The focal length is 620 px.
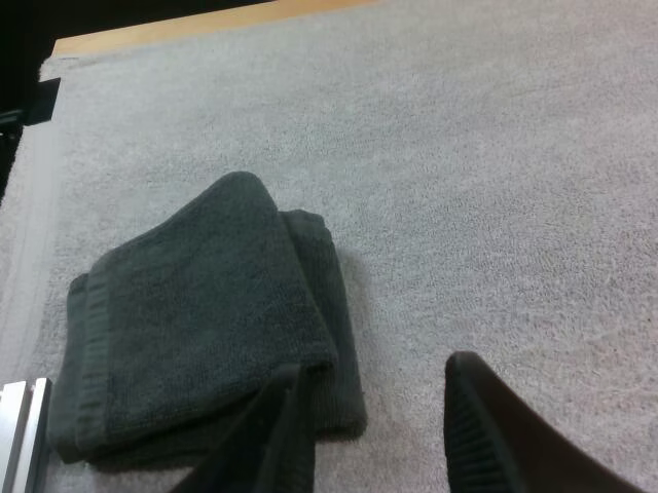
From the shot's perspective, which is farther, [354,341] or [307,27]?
[307,27]

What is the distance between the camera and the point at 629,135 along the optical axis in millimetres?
467

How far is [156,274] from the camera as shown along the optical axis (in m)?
0.352

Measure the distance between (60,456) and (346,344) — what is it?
0.159 m

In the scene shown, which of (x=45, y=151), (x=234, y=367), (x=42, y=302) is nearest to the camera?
(x=234, y=367)

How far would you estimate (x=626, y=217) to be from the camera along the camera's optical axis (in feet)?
1.343

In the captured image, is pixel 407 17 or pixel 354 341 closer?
pixel 354 341

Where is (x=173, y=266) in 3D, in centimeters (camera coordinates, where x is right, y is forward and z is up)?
(-9.5, 35.4, -0.5)

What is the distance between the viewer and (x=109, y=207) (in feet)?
1.542

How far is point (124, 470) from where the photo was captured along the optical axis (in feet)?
1.051

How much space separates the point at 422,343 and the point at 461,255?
7.4 cm

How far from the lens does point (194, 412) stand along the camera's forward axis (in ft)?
0.965

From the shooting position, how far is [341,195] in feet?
1.492

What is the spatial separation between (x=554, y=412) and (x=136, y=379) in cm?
20.9

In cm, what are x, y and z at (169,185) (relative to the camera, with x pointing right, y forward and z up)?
(-13.3, 48.3, 5.6)

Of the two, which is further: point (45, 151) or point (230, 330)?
point (45, 151)

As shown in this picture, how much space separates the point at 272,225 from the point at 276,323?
0.206ft

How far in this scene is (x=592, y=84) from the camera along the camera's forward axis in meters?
0.519

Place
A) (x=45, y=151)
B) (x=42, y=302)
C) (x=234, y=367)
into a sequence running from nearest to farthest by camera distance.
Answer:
(x=234, y=367)
(x=42, y=302)
(x=45, y=151)

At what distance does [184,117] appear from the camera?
1.799 feet

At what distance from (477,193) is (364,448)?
207 millimetres

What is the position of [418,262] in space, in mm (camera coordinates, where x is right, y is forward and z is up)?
(49, 401, -3)

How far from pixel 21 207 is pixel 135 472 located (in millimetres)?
258
